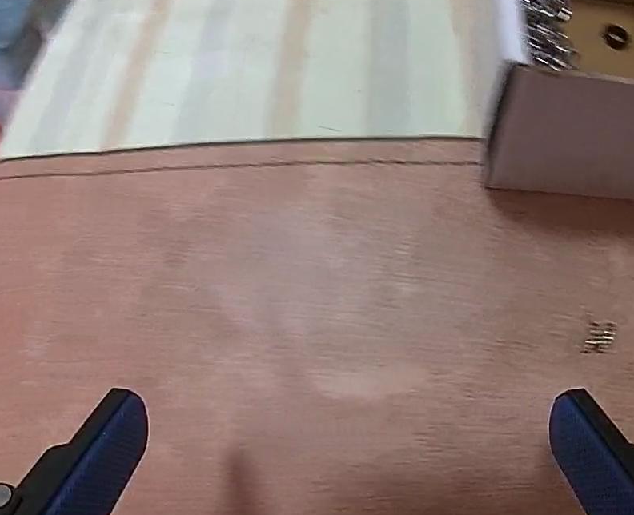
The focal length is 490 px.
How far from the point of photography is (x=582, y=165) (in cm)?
14.4

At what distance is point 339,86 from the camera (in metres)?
0.199

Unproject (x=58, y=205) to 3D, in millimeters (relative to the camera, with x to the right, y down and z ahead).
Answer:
(-121, -24, 206)

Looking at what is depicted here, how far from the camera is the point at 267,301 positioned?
0.571 feet

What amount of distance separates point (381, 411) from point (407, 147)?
99mm

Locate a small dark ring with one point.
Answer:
[616,33]

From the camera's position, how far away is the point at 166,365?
0.173m

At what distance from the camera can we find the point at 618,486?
0.073 metres

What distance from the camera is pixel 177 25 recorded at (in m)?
0.231

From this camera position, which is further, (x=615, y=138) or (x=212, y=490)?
(x=212, y=490)

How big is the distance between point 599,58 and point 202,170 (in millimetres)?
182

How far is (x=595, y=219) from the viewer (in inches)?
6.35

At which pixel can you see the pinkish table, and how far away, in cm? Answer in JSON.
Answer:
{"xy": [343, 313], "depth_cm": 16.8}

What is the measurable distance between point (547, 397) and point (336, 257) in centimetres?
8.8

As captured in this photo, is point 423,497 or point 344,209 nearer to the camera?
point 423,497

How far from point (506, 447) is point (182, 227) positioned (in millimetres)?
144

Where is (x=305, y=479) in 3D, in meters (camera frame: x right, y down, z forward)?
(-0.005, 0.074, 0.152)

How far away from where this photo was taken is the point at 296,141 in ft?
0.635

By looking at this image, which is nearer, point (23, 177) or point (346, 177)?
point (346, 177)
